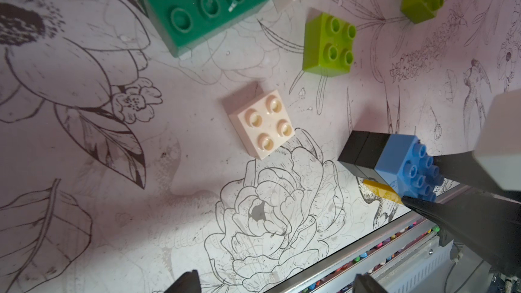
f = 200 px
Leaving out the nearer of the long dark green plastic brick @ x=198, y=20 and the giraffe to the camera, is the long dark green plastic brick @ x=198, y=20 the one left?

No

When the giraffe and the long dark green plastic brick @ x=198, y=20 are slid together sideways, which edge of the long dark green plastic brick @ x=198, y=20 makes contact, right or left?

Right

If I want to set a napkin beside the giraffe on the side away from the square off-white brick @ x=261, y=123, which side of the giraffe is that in the image, right or left?

Right

Dragging the mouse pointer from the square lime brick @ x=330, y=44 to the long dark green plastic brick @ x=198, y=20 in this image, which way would it move, right or left?

Left

